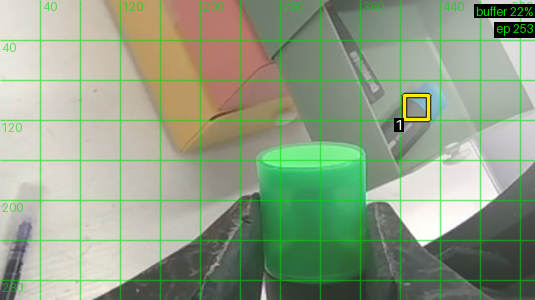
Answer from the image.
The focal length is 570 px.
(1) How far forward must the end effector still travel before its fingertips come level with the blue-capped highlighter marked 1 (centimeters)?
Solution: Around 20.9 cm.
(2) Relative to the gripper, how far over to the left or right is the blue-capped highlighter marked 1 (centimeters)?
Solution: 6.3 cm to the right.
